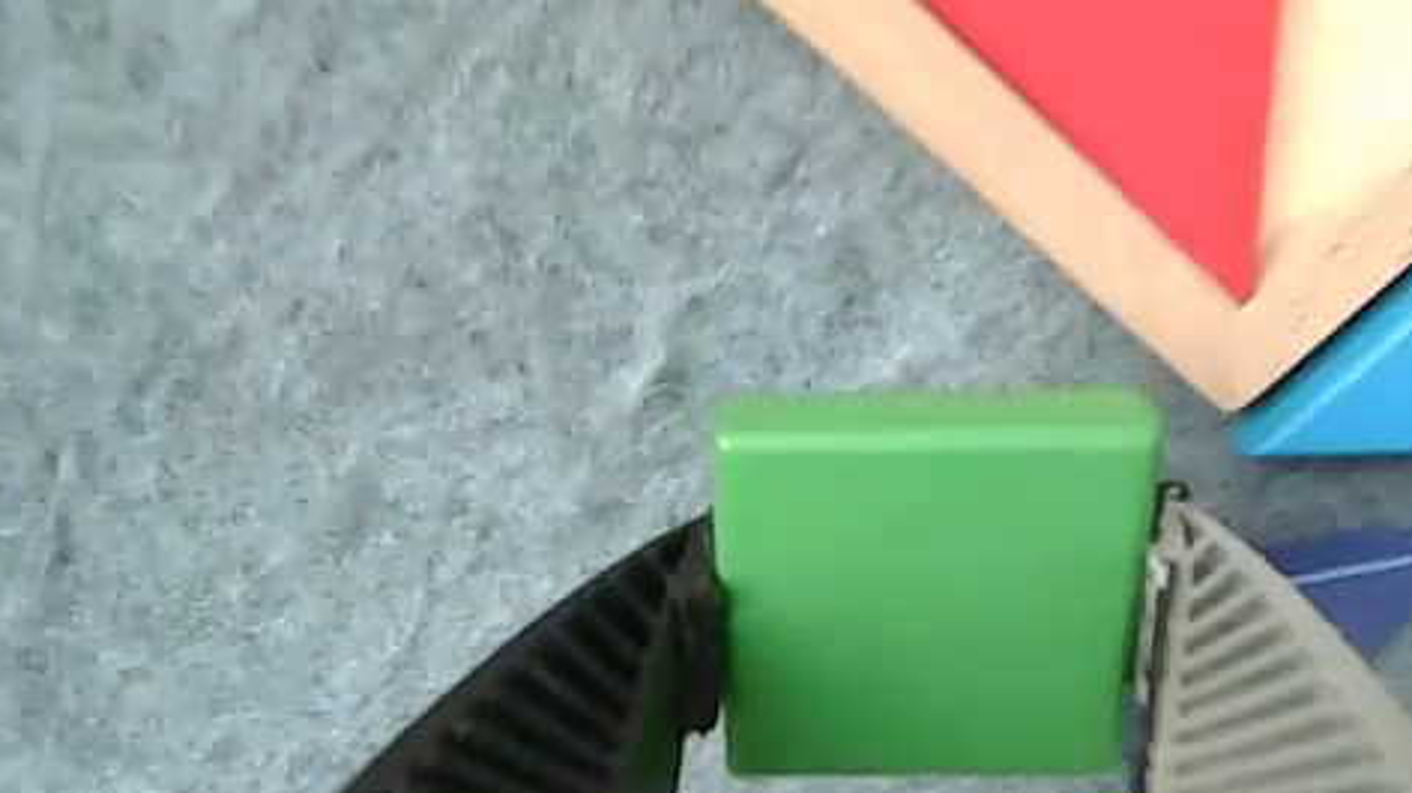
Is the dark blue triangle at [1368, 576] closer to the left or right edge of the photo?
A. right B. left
A
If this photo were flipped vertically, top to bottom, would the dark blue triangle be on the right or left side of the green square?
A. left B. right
B
